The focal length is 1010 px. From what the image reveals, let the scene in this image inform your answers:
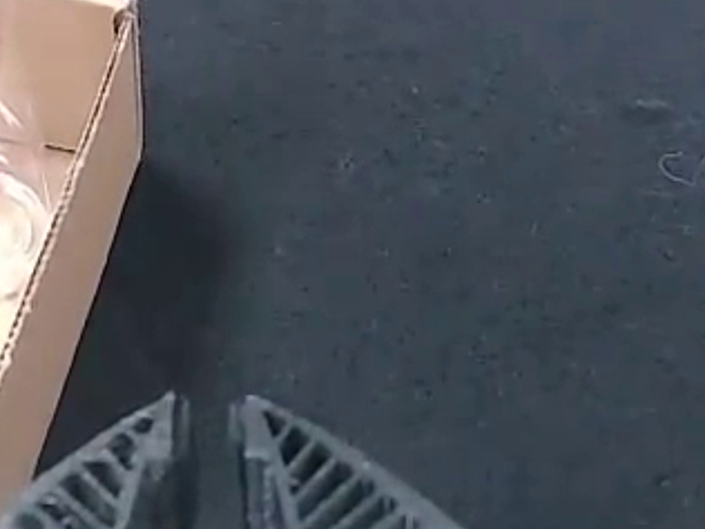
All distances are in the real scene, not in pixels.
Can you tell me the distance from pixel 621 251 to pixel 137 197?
0.451ft

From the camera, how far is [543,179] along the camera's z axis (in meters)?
0.305

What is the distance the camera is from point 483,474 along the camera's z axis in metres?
0.249

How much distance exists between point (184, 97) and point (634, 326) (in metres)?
0.146

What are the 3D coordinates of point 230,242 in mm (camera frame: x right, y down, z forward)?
(-34, -6, 278)

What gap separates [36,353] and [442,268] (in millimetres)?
117

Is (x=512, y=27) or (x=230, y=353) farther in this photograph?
(x=512, y=27)

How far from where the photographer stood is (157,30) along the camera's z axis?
320 mm

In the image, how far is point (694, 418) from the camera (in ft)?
0.865

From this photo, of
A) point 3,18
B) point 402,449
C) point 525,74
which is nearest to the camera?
point 3,18

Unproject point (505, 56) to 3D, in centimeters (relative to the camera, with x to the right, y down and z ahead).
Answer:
(4.9, -6.7, 33.4)

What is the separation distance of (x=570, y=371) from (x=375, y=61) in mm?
120

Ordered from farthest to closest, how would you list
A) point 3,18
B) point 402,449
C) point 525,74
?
point 525,74 → point 402,449 → point 3,18

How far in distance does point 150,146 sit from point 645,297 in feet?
0.480

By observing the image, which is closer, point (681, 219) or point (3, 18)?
point (3, 18)

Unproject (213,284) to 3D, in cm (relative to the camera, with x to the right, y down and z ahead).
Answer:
(-3.7, 0.5, 27.0)

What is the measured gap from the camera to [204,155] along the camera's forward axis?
11.61 inches

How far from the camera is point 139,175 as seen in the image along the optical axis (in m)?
0.289

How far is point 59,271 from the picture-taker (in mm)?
221

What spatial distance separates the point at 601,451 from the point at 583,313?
1.58 inches

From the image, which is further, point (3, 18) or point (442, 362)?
point (442, 362)

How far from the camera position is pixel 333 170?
29.7cm

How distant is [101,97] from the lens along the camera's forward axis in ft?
0.766
